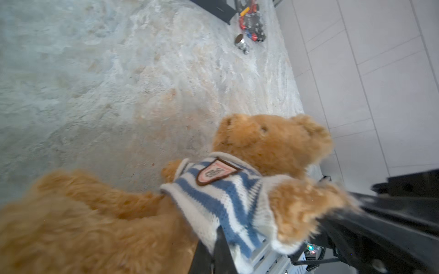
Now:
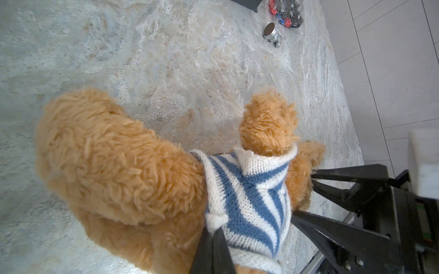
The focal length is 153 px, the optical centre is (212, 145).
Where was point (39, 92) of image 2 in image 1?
[44, 52]
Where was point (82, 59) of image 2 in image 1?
[82, 33]
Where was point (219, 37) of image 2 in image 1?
[199, 38]
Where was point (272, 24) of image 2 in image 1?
[241, 35]
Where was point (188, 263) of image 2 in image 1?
moved
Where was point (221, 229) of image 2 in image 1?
moved
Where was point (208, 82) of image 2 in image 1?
[189, 70]
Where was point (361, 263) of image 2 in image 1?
hidden
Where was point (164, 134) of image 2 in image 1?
[151, 104]
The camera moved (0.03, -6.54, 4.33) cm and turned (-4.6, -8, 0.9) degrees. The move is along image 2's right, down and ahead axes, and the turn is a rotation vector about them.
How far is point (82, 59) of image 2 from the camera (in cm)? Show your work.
Match in image 1: (82, 33)
Lens distortion: small, but non-square pixels can throw off triangulation
Depth by eye ~ 17.3 cm
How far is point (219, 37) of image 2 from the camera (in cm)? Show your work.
Match in image 1: (199, 38)
Lens distortion: small, but non-square pixels can throw off triangulation
Depth by eye ~ 27.3 cm
